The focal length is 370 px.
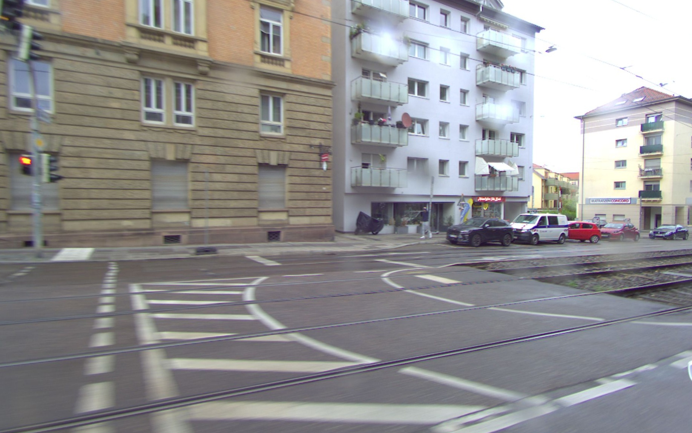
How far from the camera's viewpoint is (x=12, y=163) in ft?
43.7

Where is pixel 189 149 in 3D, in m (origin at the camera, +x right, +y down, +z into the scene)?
(-6.72, -2.75, 15.94)

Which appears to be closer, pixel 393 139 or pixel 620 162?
pixel 393 139

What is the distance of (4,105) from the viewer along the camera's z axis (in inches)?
513

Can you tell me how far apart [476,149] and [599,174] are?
34.4m

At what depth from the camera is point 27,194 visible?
13.6 metres

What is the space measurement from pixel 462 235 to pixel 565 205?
2286 inches

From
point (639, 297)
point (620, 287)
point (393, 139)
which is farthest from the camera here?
point (393, 139)

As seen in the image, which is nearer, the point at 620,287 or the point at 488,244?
the point at 620,287

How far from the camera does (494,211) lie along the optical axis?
105 ft

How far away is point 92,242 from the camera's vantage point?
14.3 metres

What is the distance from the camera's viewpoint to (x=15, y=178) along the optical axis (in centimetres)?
1340

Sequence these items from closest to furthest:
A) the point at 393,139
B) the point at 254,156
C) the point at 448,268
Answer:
the point at 448,268
the point at 254,156
the point at 393,139

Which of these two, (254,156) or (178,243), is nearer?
(178,243)

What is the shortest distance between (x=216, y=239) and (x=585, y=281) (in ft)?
45.5

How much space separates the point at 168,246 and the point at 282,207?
5552 millimetres

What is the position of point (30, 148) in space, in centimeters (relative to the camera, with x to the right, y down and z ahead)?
(-979, -203, 1152)

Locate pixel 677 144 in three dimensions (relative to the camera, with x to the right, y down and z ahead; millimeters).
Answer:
(42224, -8878, 47174)

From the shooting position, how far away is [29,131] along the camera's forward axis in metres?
13.2

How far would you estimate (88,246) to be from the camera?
13921 mm

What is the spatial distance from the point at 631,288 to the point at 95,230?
17273mm

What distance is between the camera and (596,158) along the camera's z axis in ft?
172

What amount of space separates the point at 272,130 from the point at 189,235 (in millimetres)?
6109
